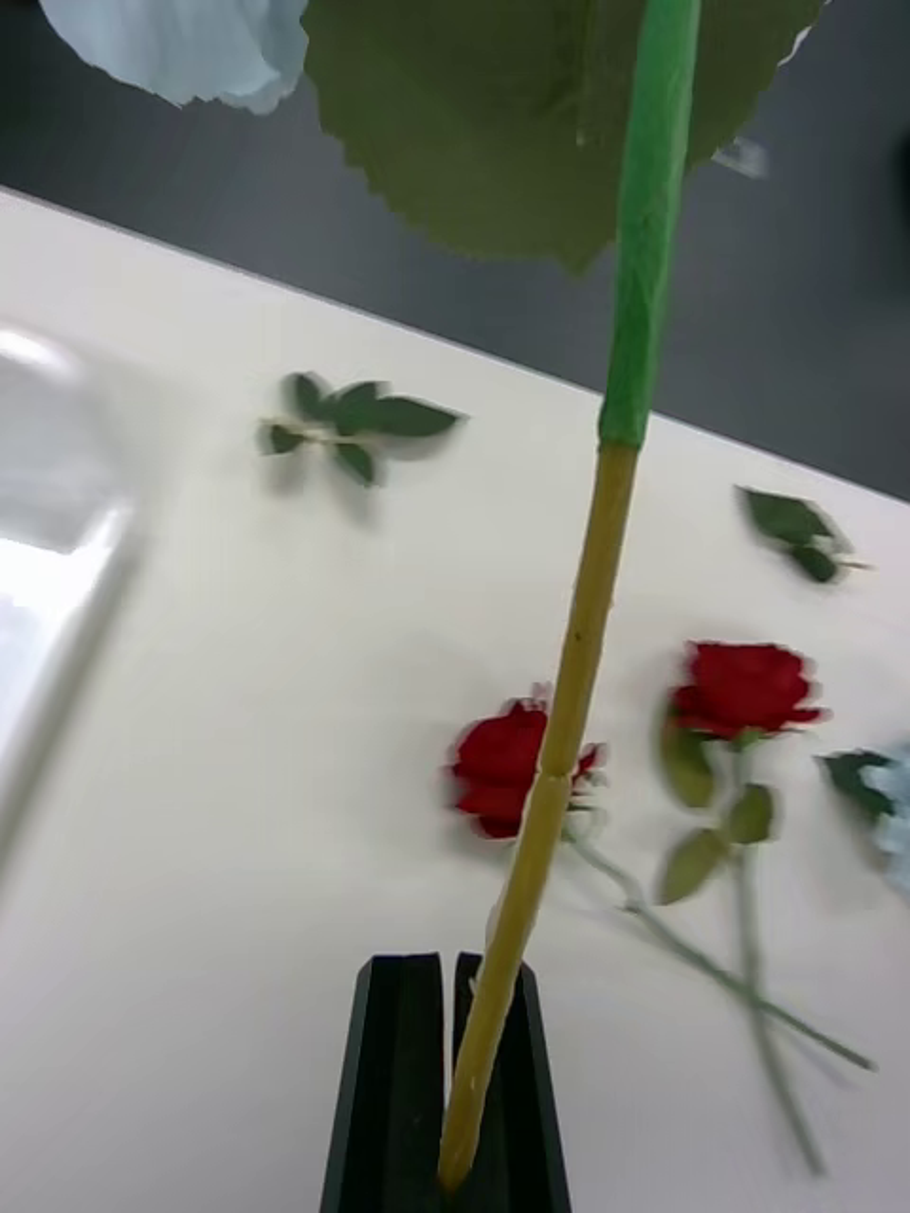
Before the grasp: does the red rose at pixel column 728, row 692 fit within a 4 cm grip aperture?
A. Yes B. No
B
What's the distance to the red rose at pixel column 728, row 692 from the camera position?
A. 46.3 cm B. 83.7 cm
A
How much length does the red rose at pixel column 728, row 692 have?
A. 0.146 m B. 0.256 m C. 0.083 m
C
